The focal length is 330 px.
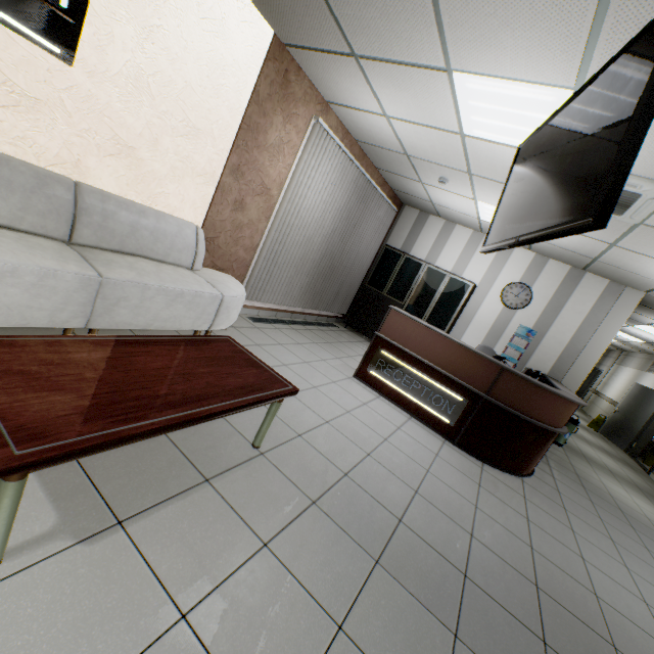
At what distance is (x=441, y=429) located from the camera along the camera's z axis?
4262 mm

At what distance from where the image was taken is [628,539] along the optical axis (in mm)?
3982

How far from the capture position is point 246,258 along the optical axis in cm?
480

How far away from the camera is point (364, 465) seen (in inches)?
112

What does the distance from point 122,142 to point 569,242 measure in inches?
244

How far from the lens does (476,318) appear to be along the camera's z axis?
283 inches

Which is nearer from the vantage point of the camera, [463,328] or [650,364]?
[463,328]

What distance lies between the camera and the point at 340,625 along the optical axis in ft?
4.97

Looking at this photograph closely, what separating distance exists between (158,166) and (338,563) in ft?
12.1

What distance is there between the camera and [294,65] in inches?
153

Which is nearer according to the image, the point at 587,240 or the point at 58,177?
the point at 58,177

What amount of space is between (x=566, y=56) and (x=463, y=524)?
3.47 m

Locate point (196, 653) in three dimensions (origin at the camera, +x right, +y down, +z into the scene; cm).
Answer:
(-48, 119, 120)

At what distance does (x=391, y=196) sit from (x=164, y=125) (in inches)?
210

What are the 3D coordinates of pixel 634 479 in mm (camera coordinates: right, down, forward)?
(6680, 3323, 7113)

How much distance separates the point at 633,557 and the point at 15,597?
17.3ft

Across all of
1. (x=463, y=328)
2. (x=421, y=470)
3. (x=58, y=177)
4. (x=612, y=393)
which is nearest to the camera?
(x=58, y=177)

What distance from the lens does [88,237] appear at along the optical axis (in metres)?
2.80

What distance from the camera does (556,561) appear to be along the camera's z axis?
2.82 meters

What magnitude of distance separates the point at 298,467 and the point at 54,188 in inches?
113

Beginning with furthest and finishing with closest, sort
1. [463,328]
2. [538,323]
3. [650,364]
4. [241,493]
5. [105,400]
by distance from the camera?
[650,364]
[463,328]
[538,323]
[241,493]
[105,400]

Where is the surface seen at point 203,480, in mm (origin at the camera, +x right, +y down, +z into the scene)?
(-723, 903, 1919)

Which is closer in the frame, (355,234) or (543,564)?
(543,564)
